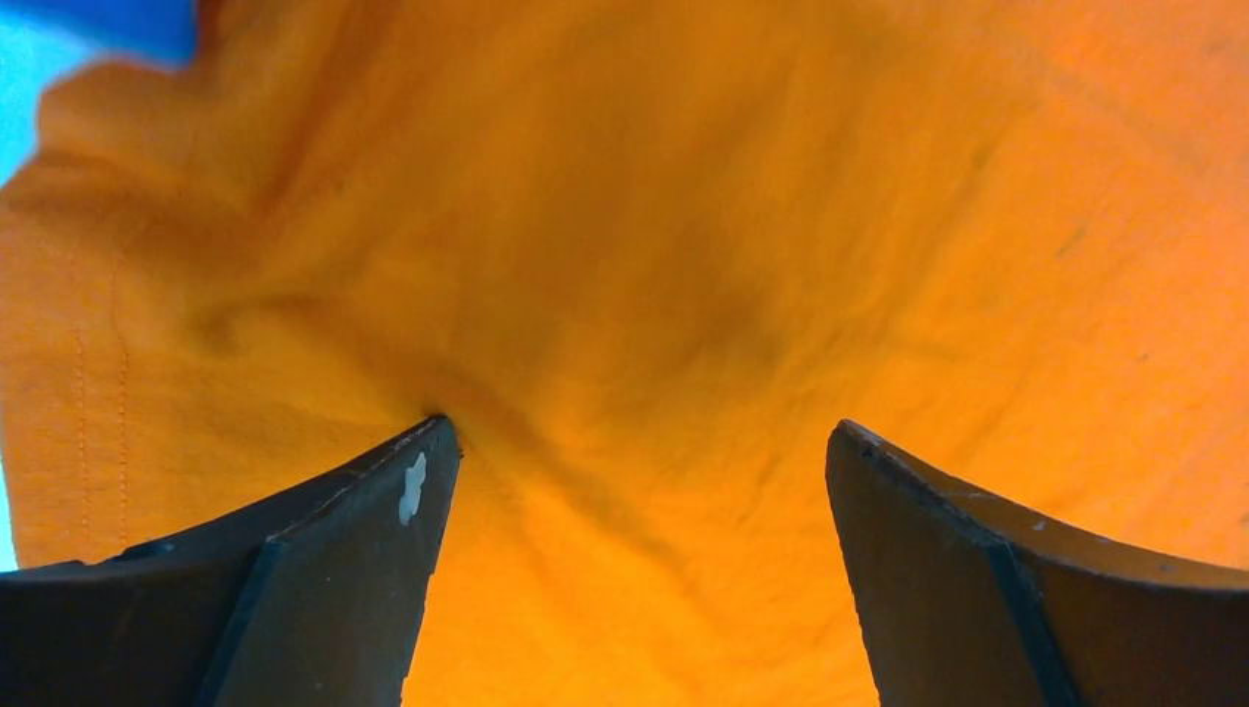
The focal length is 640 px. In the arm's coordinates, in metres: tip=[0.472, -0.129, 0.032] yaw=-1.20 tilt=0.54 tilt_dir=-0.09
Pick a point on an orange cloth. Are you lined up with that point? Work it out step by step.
Orange cloth: pixel (648, 231)
Going straight down, the gripper lands at: (623, 413)
Error right in the image ≈ 0.006 m
Error up in the image ≈ 0.045 m
Image right, in the arm's axes = (cos(yaw), sin(yaw)) = (cos(-1.20), sin(-1.20)) = (0.362, -0.932)
Image up, in the arm's axes = (-sin(yaw), cos(yaw)) = (0.932, 0.362)
Move = error right × image right + error up × image up = 0.006 × (0.362, -0.932) + 0.045 × (0.932, 0.362) = (0.044, 0.011) m
New position = tip + move = (0.472, -0.129) + (0.044, 0.011) = (0.516, -0.118) m
Length of the move = √(0.044² + 0.011²) = 0.045 m
Lined up (within 0.02 m)? 0.045 ≥ 0.02, so no
